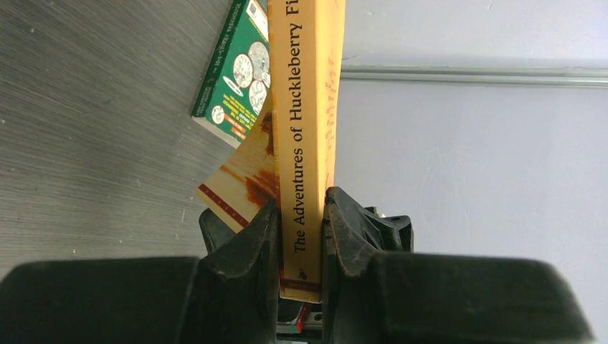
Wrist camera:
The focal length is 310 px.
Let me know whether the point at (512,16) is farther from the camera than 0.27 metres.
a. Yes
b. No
a.

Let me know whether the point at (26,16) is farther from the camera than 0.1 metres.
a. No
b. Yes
b.

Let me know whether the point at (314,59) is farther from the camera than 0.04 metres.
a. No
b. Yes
b.

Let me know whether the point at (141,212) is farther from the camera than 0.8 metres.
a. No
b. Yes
a.

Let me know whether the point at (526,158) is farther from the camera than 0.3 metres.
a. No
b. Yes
b.

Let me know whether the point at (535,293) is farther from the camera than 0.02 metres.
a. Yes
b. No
a.

